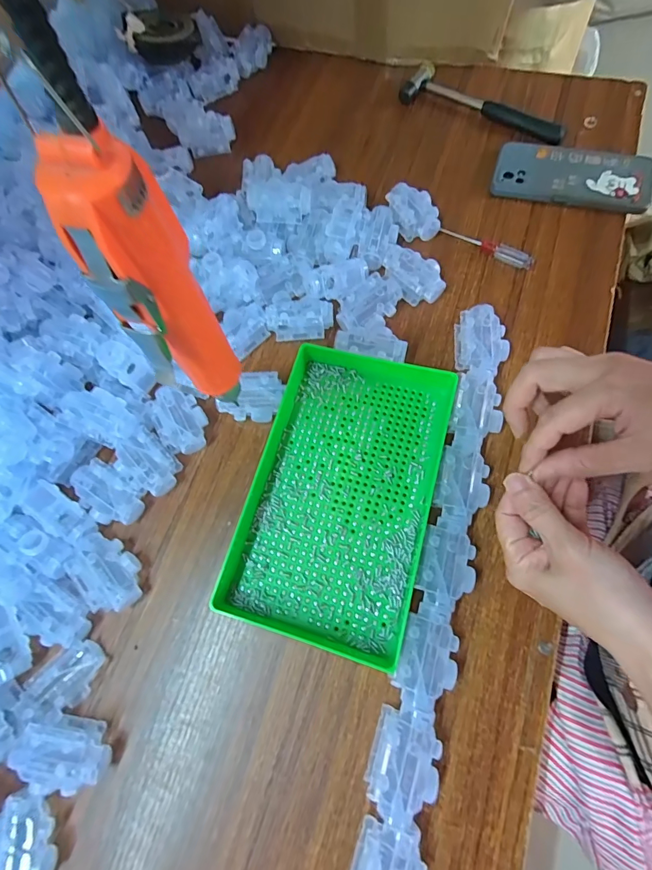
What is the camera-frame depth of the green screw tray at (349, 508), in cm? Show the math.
Opposite edges: (372, 358), (300, 642)
True size across the view ≈ 25.7 cm
Size in pixels = √((372 − 300)² + (642 − 358)²) = 293 px
Focal length ≈ 400 px
Depth = focal length × true size ÷ size in pixels = 400 × 25.7 ÷ 293 = 35.1 cm
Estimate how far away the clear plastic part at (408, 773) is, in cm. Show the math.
Opposite edges: (406, 713), (383, 819)
True size across the view ≈ 7.6 cm
Size in pixels = √((406 − 383)² + (819 − 713)²) = 108 px
Depth = focal length × true size ÷ size in pixels = 400 × 7.6 ÷ 108 = 28.1 cm
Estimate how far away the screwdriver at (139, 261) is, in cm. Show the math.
Opposite edges: (67, 134), (214, 397)
True size across the view ≈ 15.1 cm
Size in pixels = √((214 − 67)² + (397 − 134)²) = 301 px
Depth = focal length × true size ÷ size in pixels = 400 × 15.1 ÷ 301 = 20.1 cm
